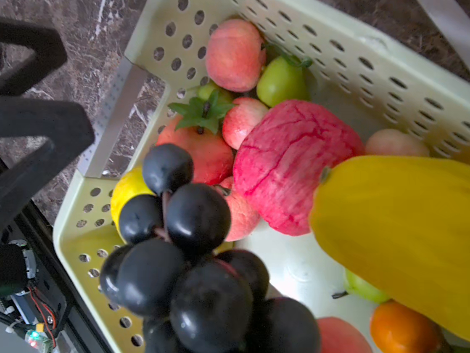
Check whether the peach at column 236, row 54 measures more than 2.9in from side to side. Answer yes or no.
No
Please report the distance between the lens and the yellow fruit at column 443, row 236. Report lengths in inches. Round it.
Roughly 3in
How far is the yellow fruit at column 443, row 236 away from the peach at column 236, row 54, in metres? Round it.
Roughly 0.14m
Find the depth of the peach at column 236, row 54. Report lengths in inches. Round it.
Roughly 7in
